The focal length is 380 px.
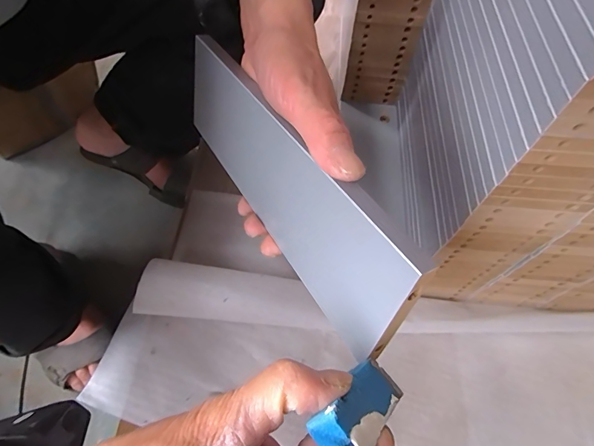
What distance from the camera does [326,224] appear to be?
0.699 ft

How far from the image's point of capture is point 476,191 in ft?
0.933

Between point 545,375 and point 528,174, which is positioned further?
point 545,375

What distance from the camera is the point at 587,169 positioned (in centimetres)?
23.9

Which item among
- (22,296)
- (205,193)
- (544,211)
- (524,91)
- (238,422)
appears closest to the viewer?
(238,422)

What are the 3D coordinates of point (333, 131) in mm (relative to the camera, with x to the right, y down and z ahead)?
(19, -47, 197)

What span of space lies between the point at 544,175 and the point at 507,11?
0.117 m

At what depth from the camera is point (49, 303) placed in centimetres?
39.1

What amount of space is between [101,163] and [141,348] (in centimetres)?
38.7

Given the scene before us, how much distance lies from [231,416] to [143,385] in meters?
0.294

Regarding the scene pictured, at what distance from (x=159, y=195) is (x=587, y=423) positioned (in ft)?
2.159

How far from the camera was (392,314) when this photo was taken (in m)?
0.178

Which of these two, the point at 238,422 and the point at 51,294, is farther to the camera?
the point at 51,294

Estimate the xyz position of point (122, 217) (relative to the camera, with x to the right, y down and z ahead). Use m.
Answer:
(-0.302, -0.009, 0.656)

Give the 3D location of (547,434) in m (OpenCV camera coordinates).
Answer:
(0.256, 0.216, 0.388)

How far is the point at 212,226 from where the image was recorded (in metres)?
0.489

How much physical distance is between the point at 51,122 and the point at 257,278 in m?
0.578

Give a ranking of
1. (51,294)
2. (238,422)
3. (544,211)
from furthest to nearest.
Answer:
(51,294)
(544,211)
(238,422)

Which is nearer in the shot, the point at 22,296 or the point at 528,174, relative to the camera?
the point at 528,174

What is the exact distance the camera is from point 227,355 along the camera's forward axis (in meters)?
0.422

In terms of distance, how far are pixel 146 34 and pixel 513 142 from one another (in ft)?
1.188

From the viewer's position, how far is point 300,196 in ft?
0.765

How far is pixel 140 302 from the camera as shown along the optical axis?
0.398 metres
